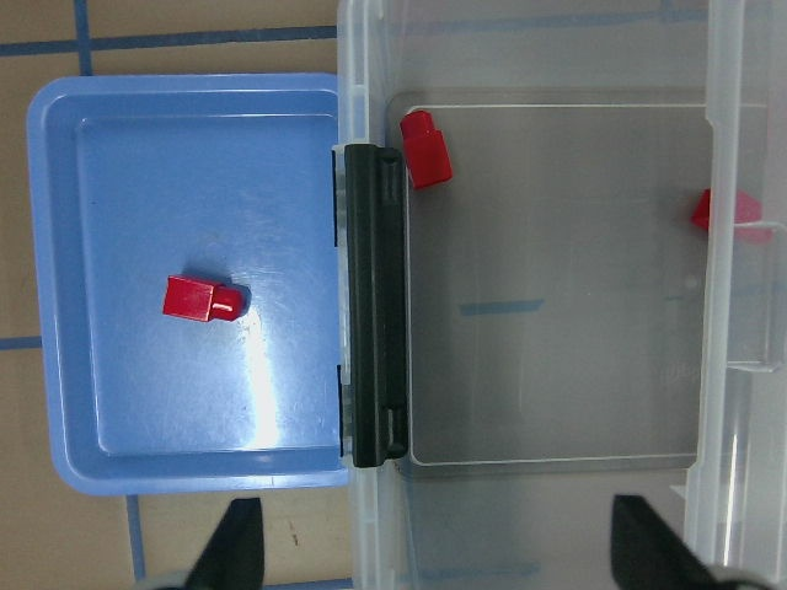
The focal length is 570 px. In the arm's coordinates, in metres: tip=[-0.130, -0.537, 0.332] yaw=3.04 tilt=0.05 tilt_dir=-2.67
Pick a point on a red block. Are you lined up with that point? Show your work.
Red block: pixel (201, 300)
Spot straight below the gripper: (406, 374)
Error right in the image ≈ -0.155 m
Error up in the image ≈ 0.033 m
Image right, in the arm's axes = (cos(yaw), sin(yaw)) = (cos(3.04), sin(3.04)) = (-0.995, 0.101)
Image up, in the arm's axes = (-sin(yaw), cos(yaw)) = (-0.101, -0.995)
Move = error right * image right + error up * image up = -0.155 * (-0.995, 0.101) + 0.033 * (-0.101, -0.995) = (0.151, -0.048) m
Goal = tip + move = (-0.130, -0.537) + (0.151, -0.048) = (0.021, -0.585) m
Length of the move = sqrt(0.151^2 + (-0.048)^2) = 0.158 m
Lined up (within 0.02 m)? 0.158 >= 0.02, so no
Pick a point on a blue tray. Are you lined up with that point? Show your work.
Blue tray: pixel (165, 175)
Spot straight below the gripper: (406, 374)
Error right in the image ≈ -0.190 m
Error up in the image ≈ 0.135 m
Image right, in the arm's axes = (cos(yaw), sin(yaw)) = (cos(3.04), sin(3.04)) = (-0.995, 0.101)
Image up, in the arm's axes = (-sin(yaw), cos(yaw)) = (-0.101, -0.995)
Move = error right * image right + error up * image up = -0.190 * (-0.995, 0.101) + 0.135 * (-0.101, -0.995) = (0.175, -0.154) m
Goal = tip + move = (-0.130, -0.537) + (0.175, -0.154) = (0.045, -0.691) m
Length of the move = sqrt(0.175^2 + (-0.154)^2) = 0.233 m
Lined up (within 0.02 m)? 0.233 >= 0.02, so no
